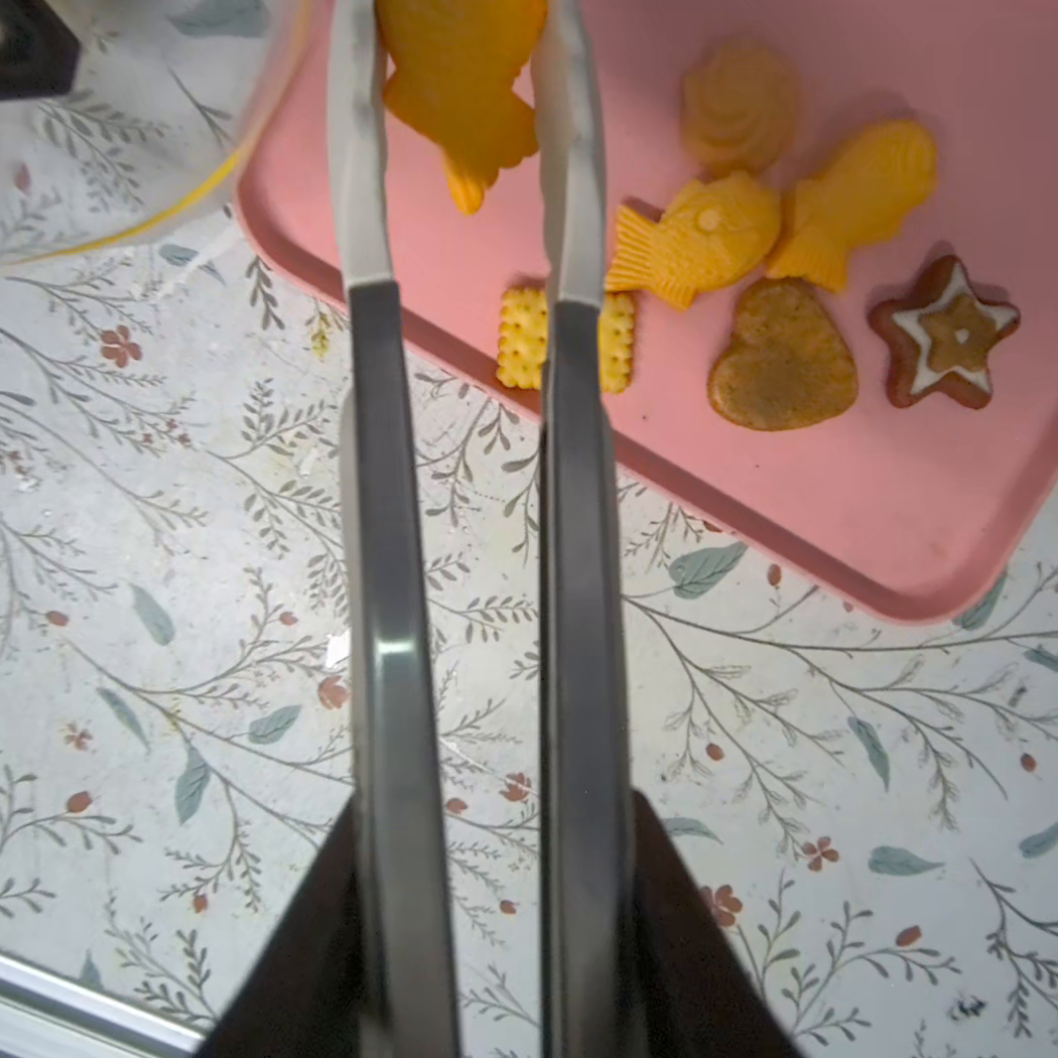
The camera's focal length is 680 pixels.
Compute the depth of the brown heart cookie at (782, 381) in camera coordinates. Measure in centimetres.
The camera is 23.7 centimetres from the brown heart cookie at (782, 381).

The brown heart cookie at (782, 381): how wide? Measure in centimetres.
About 4.5 centimetres.

